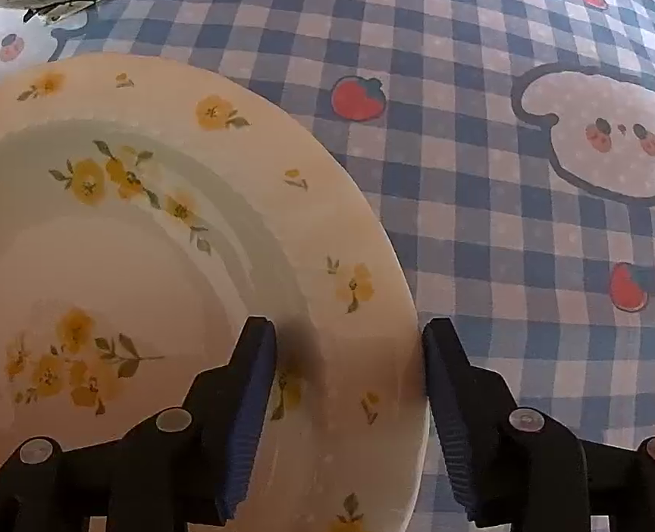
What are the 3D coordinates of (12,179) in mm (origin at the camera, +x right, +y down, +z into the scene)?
(-105, -26, 128)

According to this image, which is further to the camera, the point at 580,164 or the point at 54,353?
the point at 580,164

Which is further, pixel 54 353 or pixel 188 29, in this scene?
pixel 188 29

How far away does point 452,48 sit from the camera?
0.195 metres

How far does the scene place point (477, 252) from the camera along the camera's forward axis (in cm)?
17.0

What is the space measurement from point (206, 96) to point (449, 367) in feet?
0.326

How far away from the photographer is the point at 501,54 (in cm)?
19.7

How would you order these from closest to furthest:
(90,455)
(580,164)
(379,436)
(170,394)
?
(90,455) < (379,436) < (170,394) < (580,164)

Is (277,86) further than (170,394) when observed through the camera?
Yes

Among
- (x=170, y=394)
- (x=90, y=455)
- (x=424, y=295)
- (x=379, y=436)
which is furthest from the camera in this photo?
(x=424, y=295)

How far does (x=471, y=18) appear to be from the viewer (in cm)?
20.2

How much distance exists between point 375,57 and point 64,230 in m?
0.145

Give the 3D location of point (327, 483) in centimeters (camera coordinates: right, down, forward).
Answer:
(0.0, 5.5, 10.8)

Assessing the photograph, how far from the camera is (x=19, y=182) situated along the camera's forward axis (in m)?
0.129

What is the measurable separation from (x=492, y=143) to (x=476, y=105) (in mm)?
19

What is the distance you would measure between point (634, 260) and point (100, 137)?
8.45 inches

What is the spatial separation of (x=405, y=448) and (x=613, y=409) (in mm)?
112

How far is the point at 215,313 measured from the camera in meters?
0.133

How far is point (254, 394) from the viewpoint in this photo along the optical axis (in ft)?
0.313

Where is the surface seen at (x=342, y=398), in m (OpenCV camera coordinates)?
(0.003, 0.032, 0.111)

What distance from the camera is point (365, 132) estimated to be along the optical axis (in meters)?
0.179

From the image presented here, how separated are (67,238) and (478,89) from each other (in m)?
0.178

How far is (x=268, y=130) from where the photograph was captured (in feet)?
0.413
